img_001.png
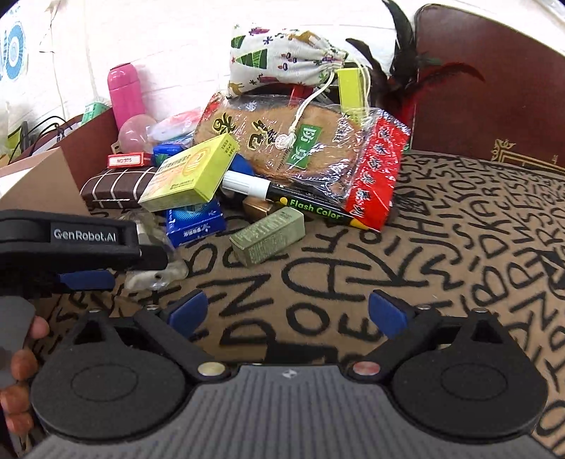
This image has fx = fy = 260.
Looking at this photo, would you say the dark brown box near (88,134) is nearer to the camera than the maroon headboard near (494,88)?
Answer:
no
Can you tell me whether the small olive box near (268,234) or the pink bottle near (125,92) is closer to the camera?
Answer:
small olive box
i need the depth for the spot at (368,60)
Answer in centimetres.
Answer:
30.5
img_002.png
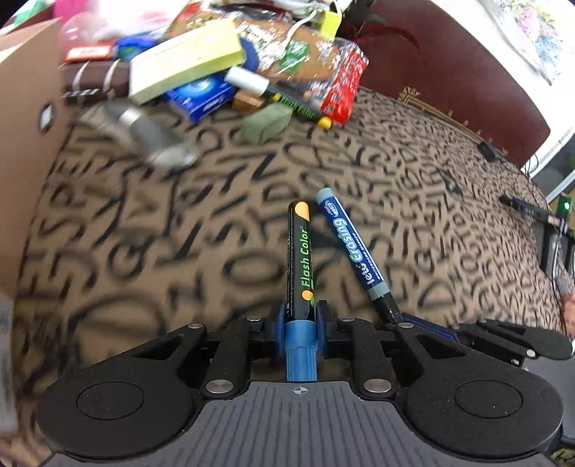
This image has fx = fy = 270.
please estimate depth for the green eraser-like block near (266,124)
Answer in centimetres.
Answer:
23.1
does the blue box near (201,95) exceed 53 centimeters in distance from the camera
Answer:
no
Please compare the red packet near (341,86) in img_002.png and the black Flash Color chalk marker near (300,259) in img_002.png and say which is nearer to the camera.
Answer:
black Flash Color chalk marker
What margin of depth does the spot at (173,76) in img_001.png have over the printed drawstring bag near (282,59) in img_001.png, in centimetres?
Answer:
16.0
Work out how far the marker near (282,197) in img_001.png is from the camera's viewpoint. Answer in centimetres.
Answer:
22.7
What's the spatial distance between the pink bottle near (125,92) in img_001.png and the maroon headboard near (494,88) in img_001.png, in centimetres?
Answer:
63.6
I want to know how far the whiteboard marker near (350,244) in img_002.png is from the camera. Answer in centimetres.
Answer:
20.7
